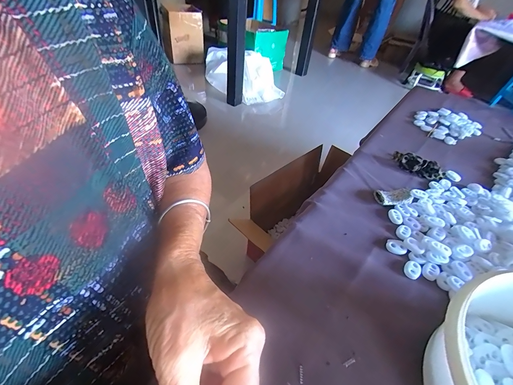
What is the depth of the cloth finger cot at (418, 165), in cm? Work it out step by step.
Endpoints: (392, 155), (444, 176)
True size ≈ 9.0 cm
Apparent size = √((444 - 392)² + (176 - 155)²) = 56 px
Focal length ≈ 250 px
Distance = focal length × true size / apparent size = 250 × 9.0 / 56 = 40.2 cm
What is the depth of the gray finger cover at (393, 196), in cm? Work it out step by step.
Endpoints: (374, 198), (412, 196)
True size ≈ 5.2 cm
Apparent size = √((412 - 374)² + (198 - 196)²) = 38 px
Distance = focal length × true size / apparent size = 250 × 5.2 / 38 = 34.2 cm
